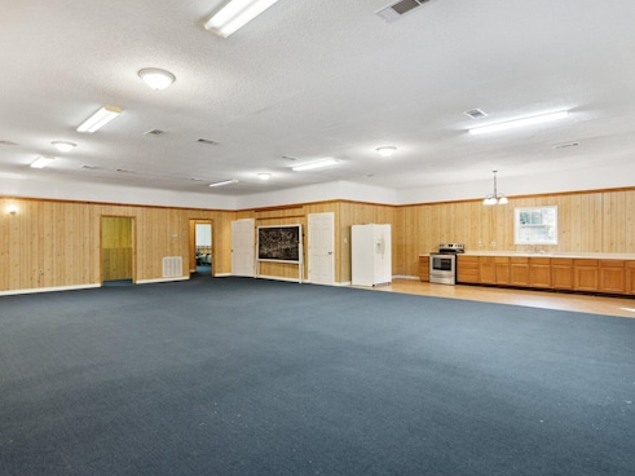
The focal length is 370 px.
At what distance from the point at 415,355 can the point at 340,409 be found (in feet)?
5.17

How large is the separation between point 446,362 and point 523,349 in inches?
43.9

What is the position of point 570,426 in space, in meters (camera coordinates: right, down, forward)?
(1.75, 1.30, 2.62)

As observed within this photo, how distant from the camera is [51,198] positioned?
925 centimetres

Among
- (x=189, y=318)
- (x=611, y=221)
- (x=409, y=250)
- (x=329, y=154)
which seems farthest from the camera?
(x=409, y=250)

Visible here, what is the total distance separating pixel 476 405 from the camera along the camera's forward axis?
289 cm

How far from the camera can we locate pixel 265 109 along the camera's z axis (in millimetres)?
4523

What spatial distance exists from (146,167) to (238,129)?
3613 millimetres

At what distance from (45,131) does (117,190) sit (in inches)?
219

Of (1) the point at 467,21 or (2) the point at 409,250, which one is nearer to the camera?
(1) the point at 467,21

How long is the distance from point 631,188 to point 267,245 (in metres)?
9.42

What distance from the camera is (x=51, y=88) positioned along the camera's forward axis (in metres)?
3.75

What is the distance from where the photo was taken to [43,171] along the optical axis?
818 centimetres

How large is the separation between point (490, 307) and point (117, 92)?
6.79 metres

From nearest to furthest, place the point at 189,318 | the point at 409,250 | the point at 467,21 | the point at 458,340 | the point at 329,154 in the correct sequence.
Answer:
the point at 467,21
the point at 458,340
the point at 189,318
the point at 329,154
the point at 409,250

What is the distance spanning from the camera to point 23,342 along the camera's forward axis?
4.52 meters

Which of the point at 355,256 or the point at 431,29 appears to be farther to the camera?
the point at 355,256

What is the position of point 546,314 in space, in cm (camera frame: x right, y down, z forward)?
(375, 127, 621)

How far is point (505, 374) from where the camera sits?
355 cm

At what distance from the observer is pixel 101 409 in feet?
9.03

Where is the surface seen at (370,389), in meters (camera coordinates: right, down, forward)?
(0.45, 1.30, 3.16)

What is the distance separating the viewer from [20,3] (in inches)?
94.1

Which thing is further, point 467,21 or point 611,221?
point 611,221
